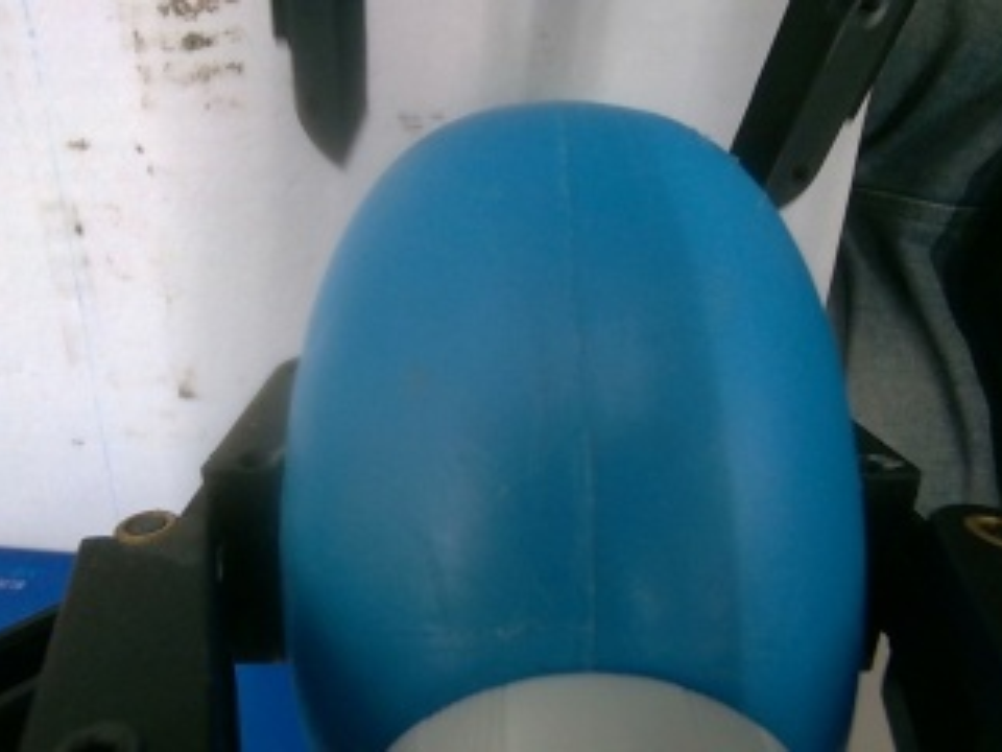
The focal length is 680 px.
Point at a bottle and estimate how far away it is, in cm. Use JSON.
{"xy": [562, 424], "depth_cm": 6.3}
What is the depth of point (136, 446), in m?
0.30
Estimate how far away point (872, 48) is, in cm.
10.3
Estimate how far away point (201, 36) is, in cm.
24.0
